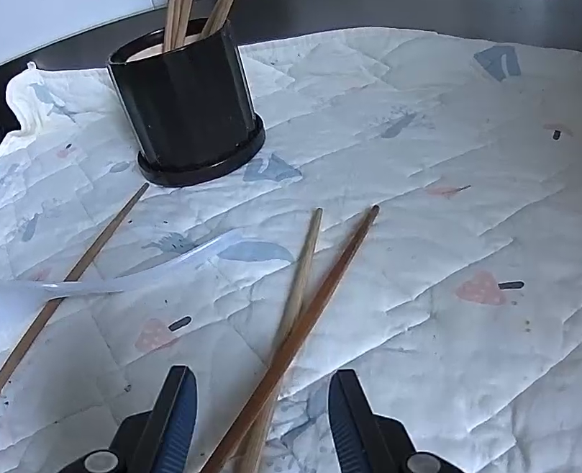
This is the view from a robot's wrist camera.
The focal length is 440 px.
The point at (431, 135) — depth, in inches?
13.1 inches
What's the 3D distance the point at (408, 32) to the point at (191, 171), in inches?
10.3 inches
Can you tell how far the point at (403, 271) is from the camera, in inches?
9.2 inches
